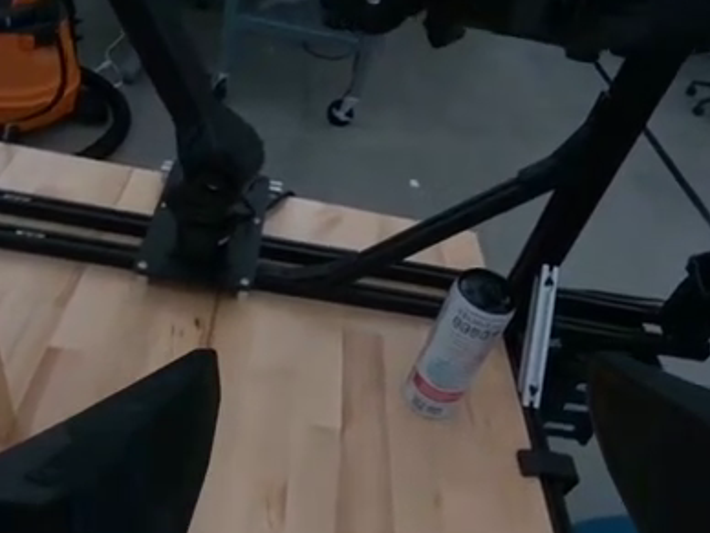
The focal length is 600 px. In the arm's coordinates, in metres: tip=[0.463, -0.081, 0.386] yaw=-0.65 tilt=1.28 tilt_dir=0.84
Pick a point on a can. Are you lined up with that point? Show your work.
Can: at (474, 319)
Spot straight below the gripper: below the picture
Error right in the picture: about 0.144 m
Error up in the picture: about 0.304 m
Picture right, in the arm's axes = (cos(yaw), sin(yaw)) = (cos(-0.65), sin(-0.65)) = (0.796, -0.605)
Picture up, in the arm's axes = (-sin(yaw), cos(yaw)) = (0.605, 0.796)
Move = error right * picture right + error up * picture up = 0.144 * (0.796, -0.605) + 0.304 * (0.605, 0.796) = (0.299, 0.155) m
New position = tip + move = (0.463, -0.081) + (0.299, 0.155) = (0.762, 0.074) m
Length of the move = sqrt(0.299^2 + 0.155^2) = 0.337 m
Lined up (within 0.02 m)? 0.337 >= 0.02, so no
